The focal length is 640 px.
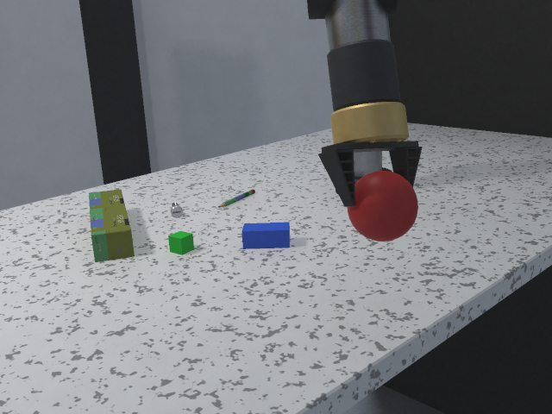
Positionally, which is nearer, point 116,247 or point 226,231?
point 116,247

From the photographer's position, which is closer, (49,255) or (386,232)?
(386,232)

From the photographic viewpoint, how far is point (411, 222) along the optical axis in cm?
59.0

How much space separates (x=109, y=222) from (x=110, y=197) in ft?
0.426

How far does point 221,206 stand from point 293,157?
1.217 ft

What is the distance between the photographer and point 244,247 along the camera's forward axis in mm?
870

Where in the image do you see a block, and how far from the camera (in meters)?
(266, 235), 0.864 meters

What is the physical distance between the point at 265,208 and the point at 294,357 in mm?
470

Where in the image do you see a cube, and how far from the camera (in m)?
[181, 242], 0.857 m

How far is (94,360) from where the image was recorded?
2.003 ft

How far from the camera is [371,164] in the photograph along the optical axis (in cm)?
105.9

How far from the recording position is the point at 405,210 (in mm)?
580

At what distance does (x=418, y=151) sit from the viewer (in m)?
0.633

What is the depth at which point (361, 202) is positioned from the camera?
0.582 metres

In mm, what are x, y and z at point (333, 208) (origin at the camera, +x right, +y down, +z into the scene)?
(92, 2, 1026)

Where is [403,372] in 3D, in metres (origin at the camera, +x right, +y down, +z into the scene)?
(0.385, 0.500, 1.939)

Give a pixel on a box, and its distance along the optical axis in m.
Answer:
(109,226), 0.871 m

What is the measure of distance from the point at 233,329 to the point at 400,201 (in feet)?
0.713

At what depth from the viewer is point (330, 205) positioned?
1040 mm

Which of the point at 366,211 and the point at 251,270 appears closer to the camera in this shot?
the point at 366,211
